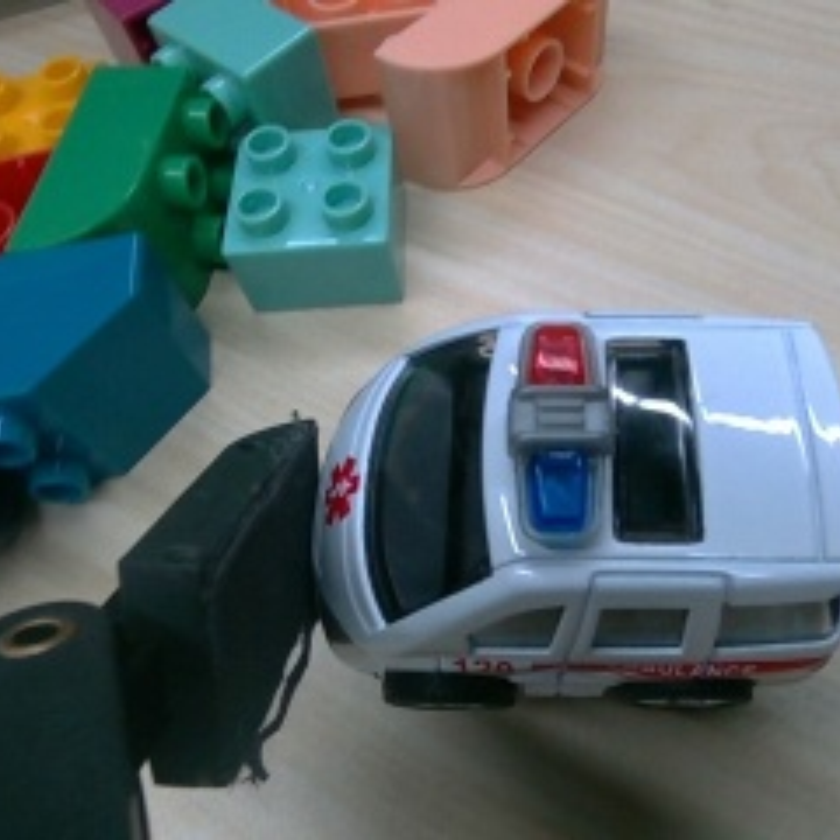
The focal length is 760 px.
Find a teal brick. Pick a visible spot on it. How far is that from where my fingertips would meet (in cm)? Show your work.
Where the fingertips would meet: pixel (558, 478), depth ≈ 11.2 cm
Teal brick: pixel (313, 232), depth ≈ 14.1 cm
Forward = object depth − fingertip depth = 14.1 − 11.2 = 2.9 cm
Right of the fingertips ≈ -4.3 cm
Down from the fingertips ≈ -4.4 cm
Distance = √(forward² + right² + down²) = √(2.9² + (-4.3)² + (-4.4)²) = 6.8 cm
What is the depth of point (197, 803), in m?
0.109
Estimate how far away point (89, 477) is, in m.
0.136
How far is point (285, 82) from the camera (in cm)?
15.3
